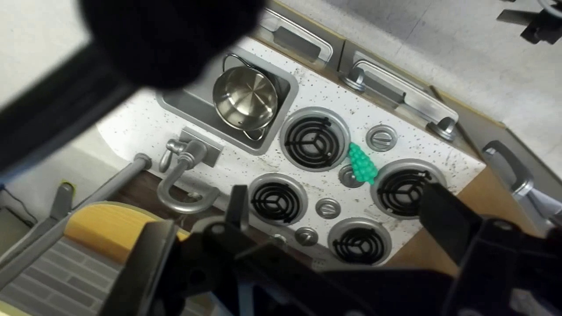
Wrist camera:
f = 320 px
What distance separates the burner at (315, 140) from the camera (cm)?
~61 centimeters
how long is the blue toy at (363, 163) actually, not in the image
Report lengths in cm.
~8 centimeters
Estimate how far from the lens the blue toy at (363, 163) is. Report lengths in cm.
~58 centimeters
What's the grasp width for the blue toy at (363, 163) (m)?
~0.04 meters
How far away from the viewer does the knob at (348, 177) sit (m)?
~0.63 meters
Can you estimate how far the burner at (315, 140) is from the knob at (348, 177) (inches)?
~4 inches
